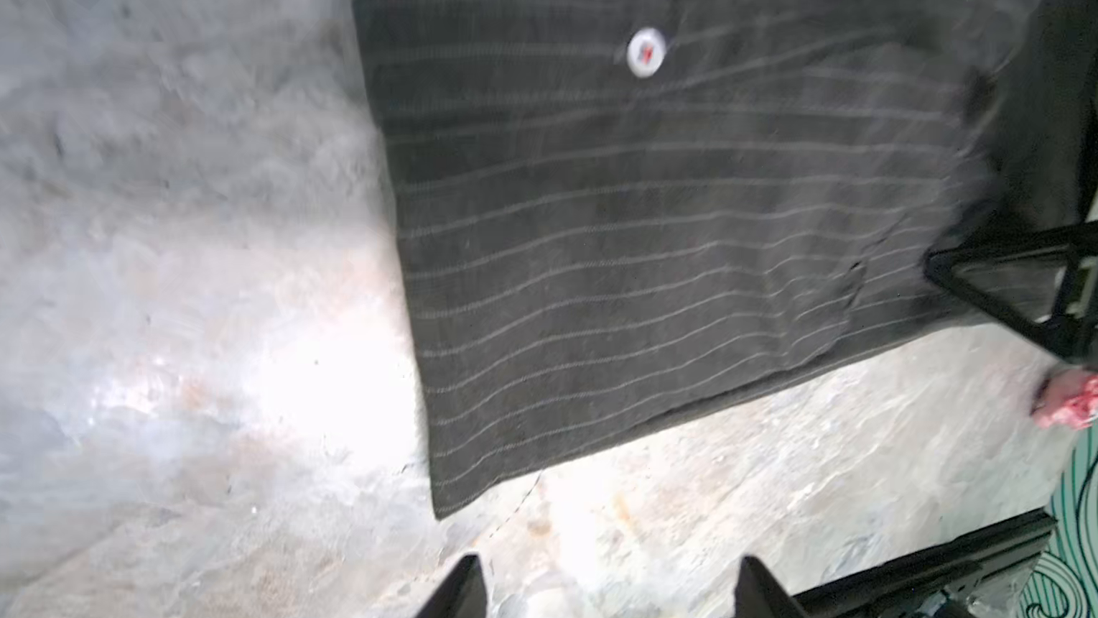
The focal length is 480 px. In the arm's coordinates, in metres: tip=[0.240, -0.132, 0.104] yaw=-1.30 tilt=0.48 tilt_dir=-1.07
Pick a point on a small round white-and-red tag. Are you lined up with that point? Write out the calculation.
Small round white-and-red tag: at (645, 53)
Going straight down, the gripper lands at: (487, 368)
Offset right in the image ≈ 0.051 m
Offset up in the image ≈ 0.095 m
Image right, in the arm's axes = (cos(yaw), sin(yaw)) = (cos(-1.30), sin(-1.30)) = (0.267, -0.964)
Image up, in the arm's axes = (-sin(yaw), cos(yaw)) = (0.964, 0.267)
Move = offset right · image right + offset up · image up = 0.051 · (0.267, -0.964) + 0.095 · (0.964, 0.267) = (0.105, -0.024) m
Goal = tip + move = (0.240, -0.132) + (0.105, -0.024) = (0.345, -0.156) m
Length of the move = √(0.105² + (-0.024)²) = 0.108 m
Lined up (within 0.02 m)? 0.108 ≥ 0.02, so no
